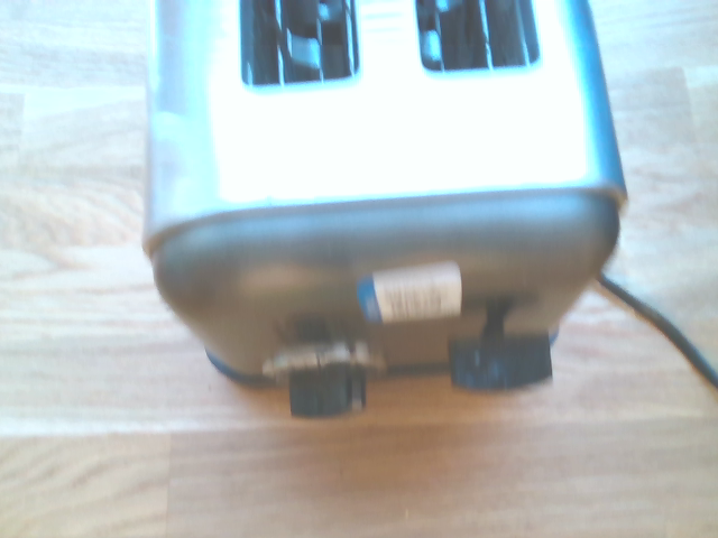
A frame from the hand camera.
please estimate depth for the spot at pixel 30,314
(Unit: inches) 14.8 inches.
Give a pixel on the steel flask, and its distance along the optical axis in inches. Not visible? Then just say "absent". absent
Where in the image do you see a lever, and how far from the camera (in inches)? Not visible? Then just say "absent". 500,359, 9.0 inches
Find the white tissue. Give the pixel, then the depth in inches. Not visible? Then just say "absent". absent
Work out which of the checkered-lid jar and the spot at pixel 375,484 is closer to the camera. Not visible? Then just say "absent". absent
